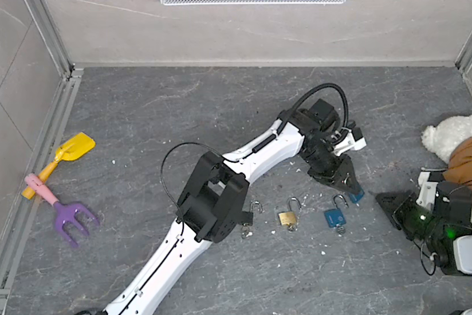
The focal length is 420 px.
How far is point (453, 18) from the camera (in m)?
1.151
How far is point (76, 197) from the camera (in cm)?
97.2
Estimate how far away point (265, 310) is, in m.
0.809
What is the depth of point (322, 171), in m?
0.904
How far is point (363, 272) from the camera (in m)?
0.861
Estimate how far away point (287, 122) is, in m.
0.802
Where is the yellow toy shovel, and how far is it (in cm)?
(82, 144), 106.0 cm
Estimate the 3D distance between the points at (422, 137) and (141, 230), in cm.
70.0
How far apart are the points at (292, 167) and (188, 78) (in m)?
0.409
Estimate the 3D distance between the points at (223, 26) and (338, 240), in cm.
62.6
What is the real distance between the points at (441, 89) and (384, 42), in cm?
20.7
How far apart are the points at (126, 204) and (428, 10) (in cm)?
92.2
